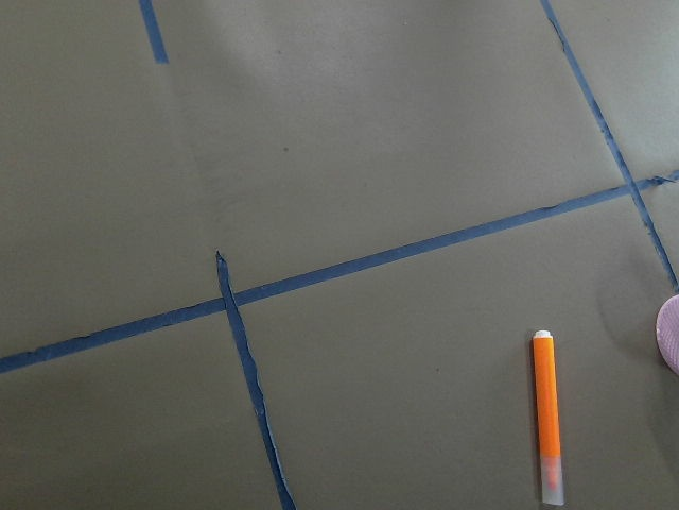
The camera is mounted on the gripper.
From the lens, the spot at pixel (421,227) is about 17 inches away.
The distance between the lens and the spot at pixel (75,43) is 15 inches.
Relative to the camera, the spot at pixel (545,221) sits at a depth of 18 inches.
The distance from the camera to the spot at pixel (392,177) is 17 inches.
Measured from the camera, the spot at pixel (568,462) is 16 inches away.
The spot at pixel (568,462) and the spot at pixel (392,177) sit about 11 inches from each other.
From where the picture was taken, the spot at pixel (358,328) is about 15 inches away.
The direct distance between the spot at pixel (557,164) and the spot at pixel (75,43) works out to 17 inches.
